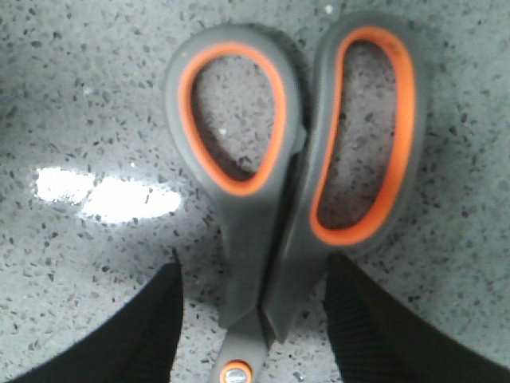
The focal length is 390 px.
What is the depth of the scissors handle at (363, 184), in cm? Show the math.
Physical span ≈ 3.2 cm
Edges: (303, 171), (407, 194)
Span in pixels = sqrt((407 - 303)^2 + (194 - 171)^2) = 107 px
Distance = focal length * physical span / span in pixels = 390 * 3.2 / 107 = 11.7 cm
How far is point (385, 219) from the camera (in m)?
0.12
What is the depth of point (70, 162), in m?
0.13
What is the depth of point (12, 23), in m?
0.12
